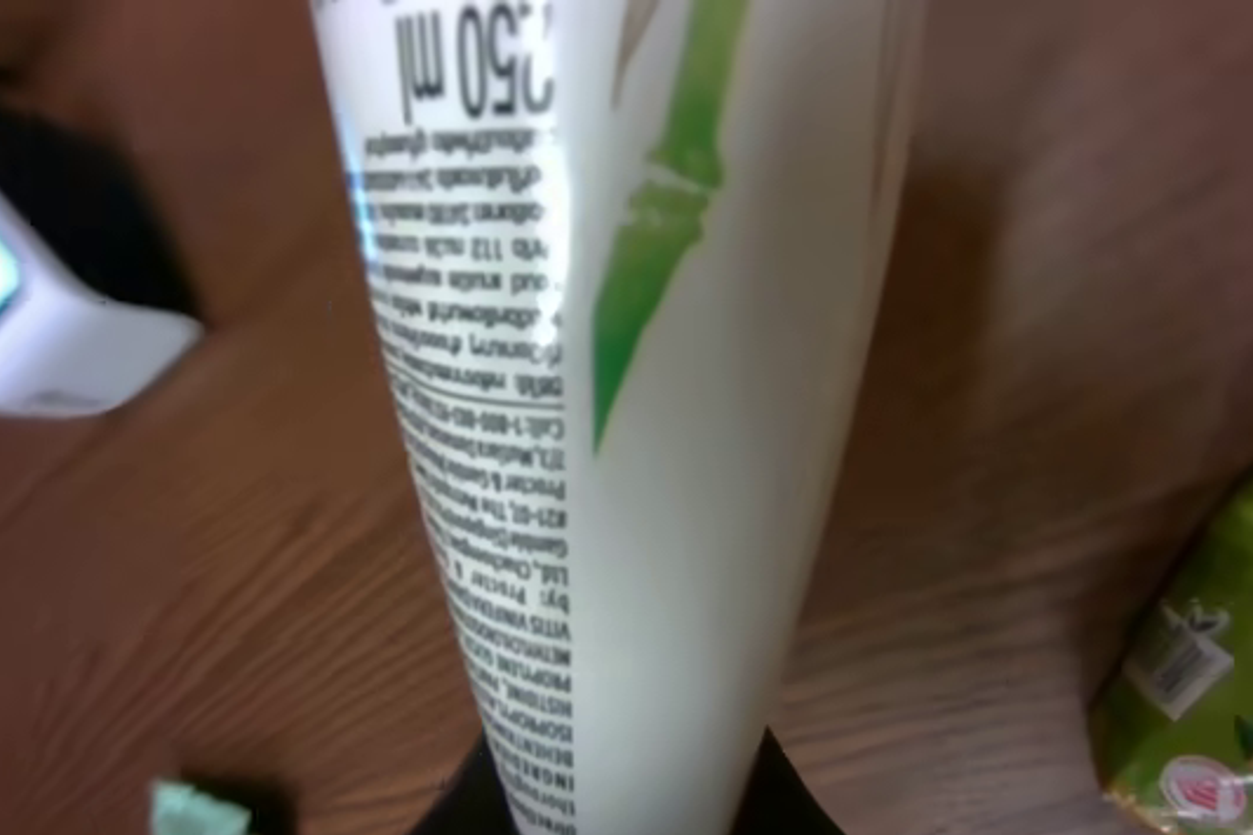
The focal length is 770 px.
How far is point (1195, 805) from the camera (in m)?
0.163
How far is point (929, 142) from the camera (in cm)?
21.6
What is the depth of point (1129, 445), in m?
0.204
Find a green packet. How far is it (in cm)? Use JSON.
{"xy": [1235, 720], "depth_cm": 16.1}
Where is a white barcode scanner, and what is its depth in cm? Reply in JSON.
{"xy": [38, 321], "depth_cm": 29.4}
